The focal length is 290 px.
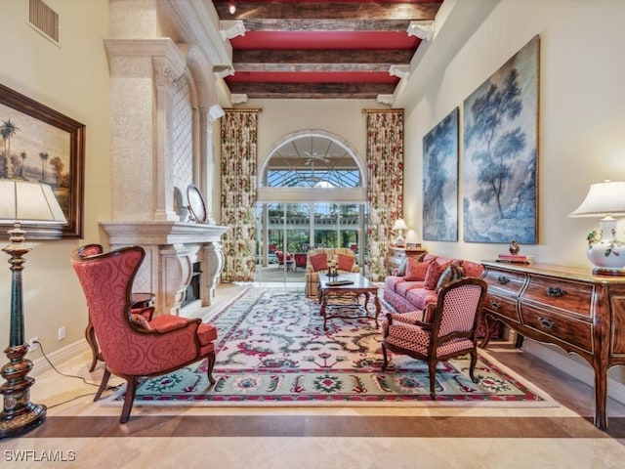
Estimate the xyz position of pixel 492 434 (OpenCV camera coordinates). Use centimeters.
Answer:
(123, 136, 196)

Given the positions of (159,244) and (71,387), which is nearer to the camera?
(71,387)

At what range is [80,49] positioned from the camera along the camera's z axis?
130 inches

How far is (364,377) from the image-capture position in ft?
8.88

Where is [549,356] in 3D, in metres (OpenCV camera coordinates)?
(2.47, 1.27, 3.00)

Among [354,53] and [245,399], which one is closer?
[245,399]

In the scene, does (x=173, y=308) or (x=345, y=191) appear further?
(x=345, y=191)

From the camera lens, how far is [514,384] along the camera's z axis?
258 centimetres

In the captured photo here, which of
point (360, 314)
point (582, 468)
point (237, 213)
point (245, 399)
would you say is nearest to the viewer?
point (582, 468)

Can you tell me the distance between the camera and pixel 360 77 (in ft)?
23.5

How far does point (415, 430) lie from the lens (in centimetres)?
201

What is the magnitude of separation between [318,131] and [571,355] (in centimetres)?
691

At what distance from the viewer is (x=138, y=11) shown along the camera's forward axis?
3.77 metres

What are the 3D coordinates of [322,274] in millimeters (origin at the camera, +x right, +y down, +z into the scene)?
(191, 737, 5355)

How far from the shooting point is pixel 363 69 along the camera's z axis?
20.9 ft

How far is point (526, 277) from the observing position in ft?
8.64

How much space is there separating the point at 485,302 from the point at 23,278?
4.67 meters

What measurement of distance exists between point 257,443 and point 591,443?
2.18 metres

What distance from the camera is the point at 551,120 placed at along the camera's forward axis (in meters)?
2.97

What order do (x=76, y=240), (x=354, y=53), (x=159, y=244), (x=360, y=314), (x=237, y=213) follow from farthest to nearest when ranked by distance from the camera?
(x=237, y=213) > (x=354, y=53) > (x=360, y=314) > (x=159, y=244) > (x=76, y=240)

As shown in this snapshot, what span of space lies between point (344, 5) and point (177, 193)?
420cm

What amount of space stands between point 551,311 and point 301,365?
2.26m

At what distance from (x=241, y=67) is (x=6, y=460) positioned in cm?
675
